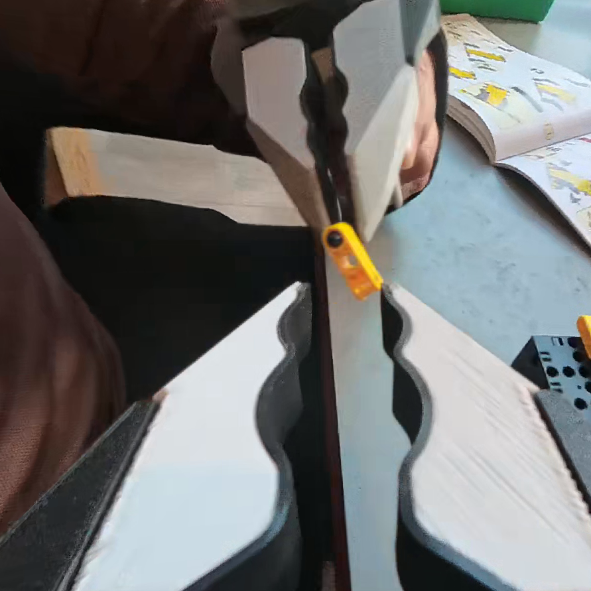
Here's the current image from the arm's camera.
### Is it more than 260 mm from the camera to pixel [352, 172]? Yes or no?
No

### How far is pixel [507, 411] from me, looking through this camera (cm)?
9 cm

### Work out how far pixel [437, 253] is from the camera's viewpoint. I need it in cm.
30 cm

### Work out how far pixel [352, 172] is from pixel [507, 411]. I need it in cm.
10 cm

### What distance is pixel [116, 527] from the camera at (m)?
0.07 m

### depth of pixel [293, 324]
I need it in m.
0.12 m

